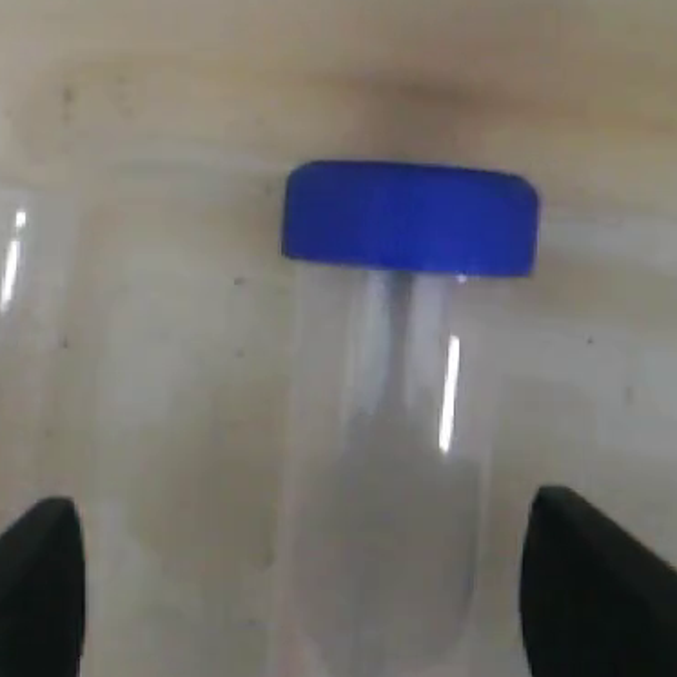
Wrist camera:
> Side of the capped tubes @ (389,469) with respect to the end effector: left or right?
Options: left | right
right
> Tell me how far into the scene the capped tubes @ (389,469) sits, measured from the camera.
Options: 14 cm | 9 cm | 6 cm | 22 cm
14 cm
